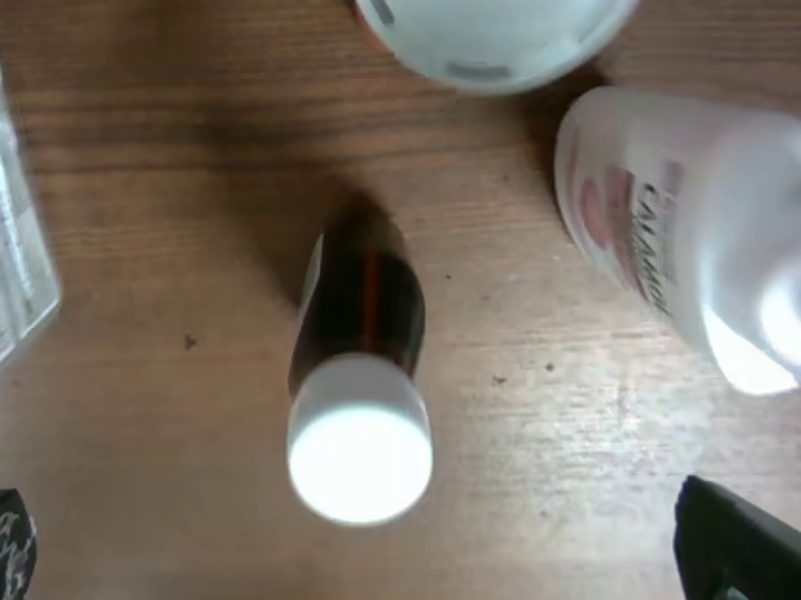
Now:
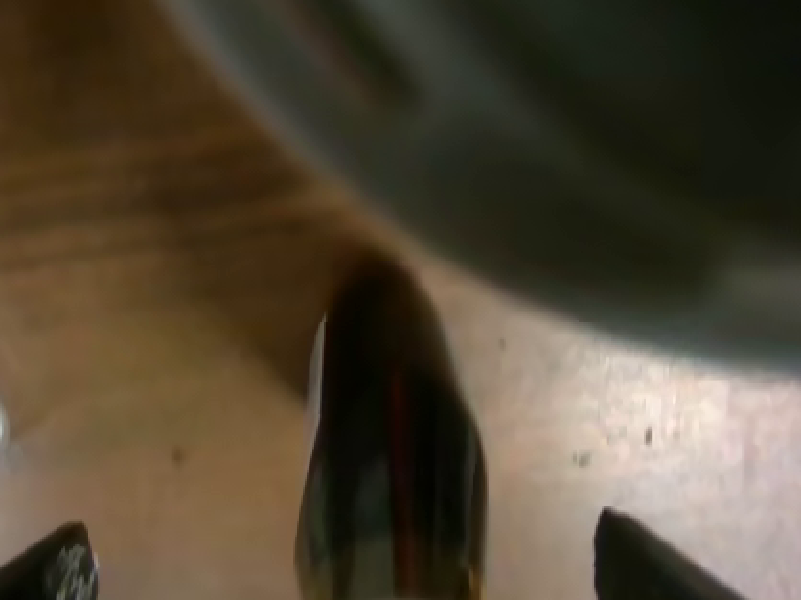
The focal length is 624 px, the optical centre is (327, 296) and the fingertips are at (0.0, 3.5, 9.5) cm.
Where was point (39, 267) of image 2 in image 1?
[111, 172]
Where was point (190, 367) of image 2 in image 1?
[212, 264]
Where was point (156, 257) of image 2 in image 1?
[201, 176]
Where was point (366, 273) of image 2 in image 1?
[357, 205]
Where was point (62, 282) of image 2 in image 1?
[126, 187]
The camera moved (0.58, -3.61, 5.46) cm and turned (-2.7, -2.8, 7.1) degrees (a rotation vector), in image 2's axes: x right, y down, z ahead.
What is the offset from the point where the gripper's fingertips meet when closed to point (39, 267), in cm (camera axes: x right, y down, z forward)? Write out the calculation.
In image 1: (111, 172)
Lens distortion: small
With the camera's turn undone = (111, 172) rotated by (2.7, 2.8, -7.1) degrees = (127, 169)
Shift in y = 169 - 267 = -98 px
Pixels from centre = 169 - 296 = -127 px
Depth = (focal length * move down - pixels from centre * move ahead) / shift = (624 * (-3.61) - (-127) * 5.46) / (-98) = (-2252.64 - (-693.42)) / (-98) = -1559.22 / (-98) = 15.9 cm
Right of the camera = (x - centre x) * depth / focal length = (39 - 327) * 15.9 / 624 = -7.3 cm
Down from the camera = (y - centre y) * depth / focal length = (267 - 296) * 15.9 / 624 = -0.7 cm
Offset = (right, down, depth) - fingertips = (-7.3, -0.7, 15.9) - (0.0, 3.5, 9.5) = (-7.3, -4.2, 6.4) cm
Would closing now pinch that exact spot? no
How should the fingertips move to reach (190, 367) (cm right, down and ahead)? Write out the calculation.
In image 1: (212, 264)
Lens distortion: small
With the camera's turn undone = (212, 264) rotated by (2.7, 2.8, -7.1) degrees = (238, 247)
Shift in y = 247 - 367 = -120 px
Pixels from centre = 247 - 296 = -49 px
Depth = (focal length * move down - pixels from centre * move ahead) / shift = (624 * (-3.61) - (-49) * 5.46) / (-120) = (-2252.64 - (-267.54)) / (-120) = -1985.1 / (-120) = 16.5 cm
Right of the camera = (x - centre x) * depth / focal length = (190 - 327) * 16.5 / 624 = -3.6 cm
Down from the camera = (y - centre y) * depth / focal length = (367 - 296) * 16.5 / 624 = 1.9 cm
Offset = (right, down, depth) - fingertips = (-3.6, 1.9, 16.5) - (0.0, 3.5, 9.5) = (-3.6, -1.6, 7.0) cm
Would closing now pinch that exact spot? no
